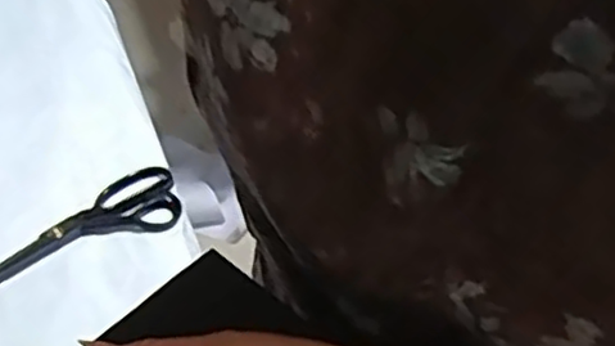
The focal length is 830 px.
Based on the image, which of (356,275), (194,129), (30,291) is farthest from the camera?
(194,129)

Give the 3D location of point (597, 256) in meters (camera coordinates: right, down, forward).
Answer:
(0.080, 0.024, 0.240)

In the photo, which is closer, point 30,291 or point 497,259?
point 497,259

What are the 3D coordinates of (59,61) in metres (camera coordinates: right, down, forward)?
(-0.305, -0.138, 0.999)

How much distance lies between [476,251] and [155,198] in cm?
60.2

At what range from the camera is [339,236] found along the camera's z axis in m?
0.27

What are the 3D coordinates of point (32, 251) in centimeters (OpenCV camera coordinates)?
(-26.8, 7.6, 78.4)

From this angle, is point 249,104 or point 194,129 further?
point 194,129

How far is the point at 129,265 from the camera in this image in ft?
2.58

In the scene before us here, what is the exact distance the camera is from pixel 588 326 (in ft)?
0.82

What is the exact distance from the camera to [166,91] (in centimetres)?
189.2

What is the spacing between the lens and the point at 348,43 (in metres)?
0.24

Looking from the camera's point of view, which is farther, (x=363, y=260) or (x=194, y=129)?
(x=194, y=129)

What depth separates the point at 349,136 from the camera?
25.2 centimetres

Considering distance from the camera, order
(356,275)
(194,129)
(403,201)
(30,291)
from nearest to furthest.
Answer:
1. (403,201)
2. (356,275)
3. (30,291)
4. (194,129)

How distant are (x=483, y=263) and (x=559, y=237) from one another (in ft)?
0.10

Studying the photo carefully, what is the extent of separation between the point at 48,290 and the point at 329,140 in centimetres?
57.7

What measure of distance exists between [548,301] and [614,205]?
0.136 ft

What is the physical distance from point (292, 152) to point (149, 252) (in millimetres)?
566

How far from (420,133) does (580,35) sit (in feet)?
0.16

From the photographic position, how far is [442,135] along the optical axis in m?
0.23

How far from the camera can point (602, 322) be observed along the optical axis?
0.807 feet

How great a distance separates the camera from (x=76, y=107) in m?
0.94
